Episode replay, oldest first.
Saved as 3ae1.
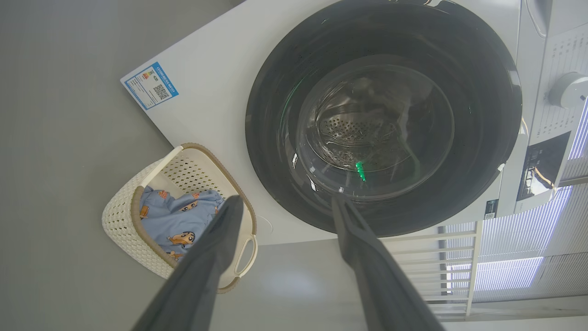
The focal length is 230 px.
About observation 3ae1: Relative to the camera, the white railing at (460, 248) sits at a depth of 1741 millimeters.
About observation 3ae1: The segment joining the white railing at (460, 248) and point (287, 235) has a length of 1752 millimeters.
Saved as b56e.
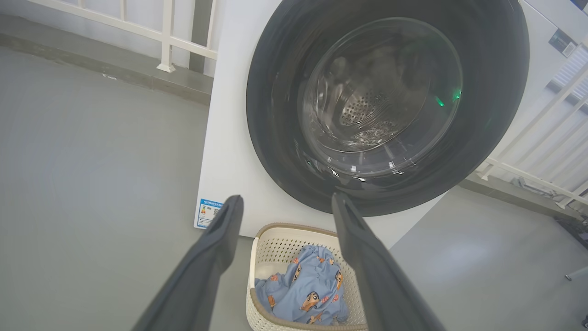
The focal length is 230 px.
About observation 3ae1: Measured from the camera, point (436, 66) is 349 millimeters away.
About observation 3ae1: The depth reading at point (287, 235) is 678 millimeters.
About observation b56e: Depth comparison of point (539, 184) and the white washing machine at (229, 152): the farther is point (539, 184).
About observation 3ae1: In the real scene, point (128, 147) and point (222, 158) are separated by 187 millimeters, point to point.
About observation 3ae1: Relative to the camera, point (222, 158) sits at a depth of 529 millimeters.
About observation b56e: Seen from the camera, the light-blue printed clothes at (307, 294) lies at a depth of 462 millimeters.
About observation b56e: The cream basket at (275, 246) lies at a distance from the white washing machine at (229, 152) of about 274 millimeters.
